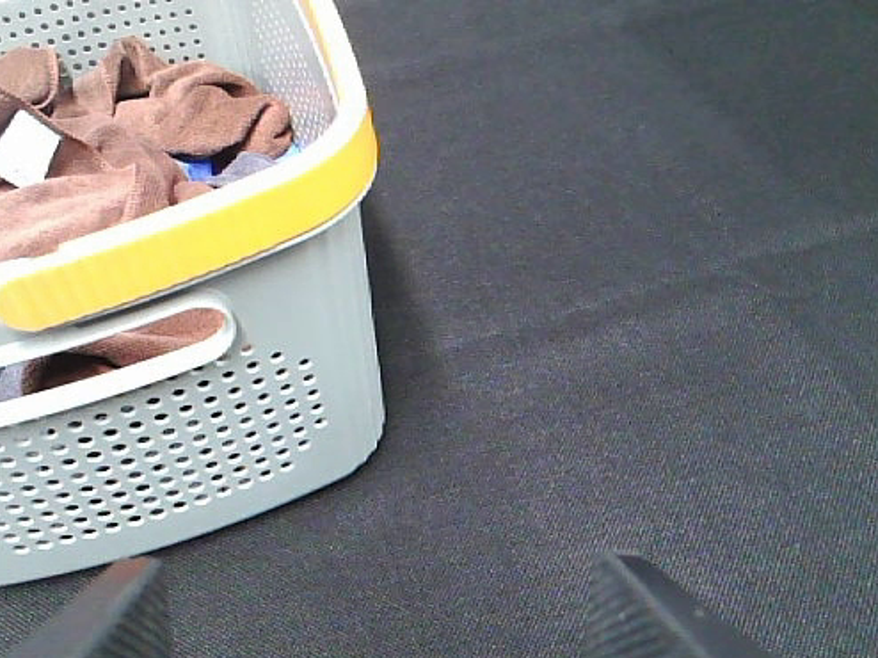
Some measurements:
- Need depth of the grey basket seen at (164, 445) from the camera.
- I'd estimate 36.2 centimetres.
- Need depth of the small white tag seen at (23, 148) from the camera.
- I'd estimate 44.1 centimetres.
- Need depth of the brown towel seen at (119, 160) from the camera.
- I'd estimate 48.3 centimetres.
